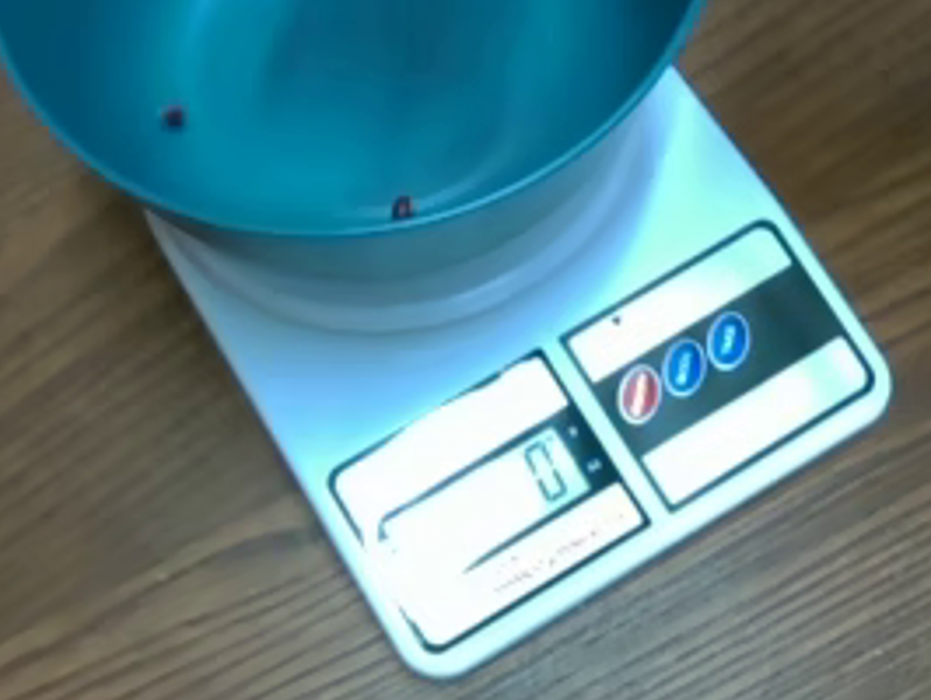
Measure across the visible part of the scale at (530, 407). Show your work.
Real size: about 15.2 cm
Edge pixels: (288, 458), (762, 181)
Size in the image = sqrt((762 - 288)^2 + (458 - 181)^2) = 549 px
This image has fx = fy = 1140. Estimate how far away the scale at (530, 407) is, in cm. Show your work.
Depth = focal length * real size / size in the image = 1140 * 15.2 / 549 = 31.6 cm
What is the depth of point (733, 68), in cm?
35.1
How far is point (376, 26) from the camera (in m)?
0.314
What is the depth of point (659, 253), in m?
0.312
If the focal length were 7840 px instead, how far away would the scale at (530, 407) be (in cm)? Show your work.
Depth = focal length * real size / size in the image = 7840 * 15.2 / 549 = 217.1 cm
